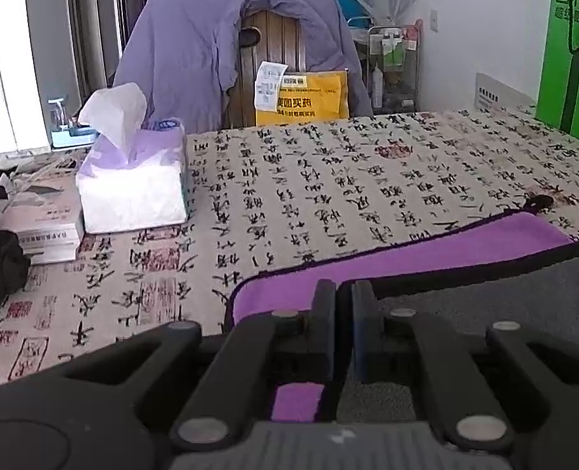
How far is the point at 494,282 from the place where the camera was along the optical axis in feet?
0.626

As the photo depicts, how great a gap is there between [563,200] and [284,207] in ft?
0.948

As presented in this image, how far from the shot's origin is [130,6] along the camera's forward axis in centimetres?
413.8

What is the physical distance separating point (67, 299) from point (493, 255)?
1.138ft

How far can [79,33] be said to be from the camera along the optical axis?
341.9 cm

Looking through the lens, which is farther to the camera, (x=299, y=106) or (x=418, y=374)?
(x=299, y=106)

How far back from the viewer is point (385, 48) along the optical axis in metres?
1.895

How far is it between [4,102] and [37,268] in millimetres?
2640

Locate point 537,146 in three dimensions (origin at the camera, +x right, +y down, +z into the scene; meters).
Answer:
(0.327, -0.111, 0.560)

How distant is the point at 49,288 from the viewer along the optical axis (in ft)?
1.204

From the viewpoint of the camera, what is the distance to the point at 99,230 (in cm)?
43.1

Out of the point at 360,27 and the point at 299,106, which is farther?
the point at 360,27

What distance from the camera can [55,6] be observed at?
8.605ft

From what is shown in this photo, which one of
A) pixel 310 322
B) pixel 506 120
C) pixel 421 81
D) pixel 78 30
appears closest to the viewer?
pixel 310 322

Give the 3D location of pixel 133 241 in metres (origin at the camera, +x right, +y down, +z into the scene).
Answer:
(-0.144, 0.008, 0.425)

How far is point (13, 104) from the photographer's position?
2.436 metres

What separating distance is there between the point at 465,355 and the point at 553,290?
0.145 meters

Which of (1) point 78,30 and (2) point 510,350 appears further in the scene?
(1) point 78,30

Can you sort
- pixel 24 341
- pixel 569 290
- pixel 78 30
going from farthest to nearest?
pixel 78 30 > pixel 24 341 > pixel 569 290

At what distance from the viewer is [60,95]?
2794 mm

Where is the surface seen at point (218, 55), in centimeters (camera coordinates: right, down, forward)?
(-15.7, -37.5, 95.5)

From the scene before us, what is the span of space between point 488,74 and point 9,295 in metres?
1.584

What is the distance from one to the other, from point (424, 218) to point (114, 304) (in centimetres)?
28.3
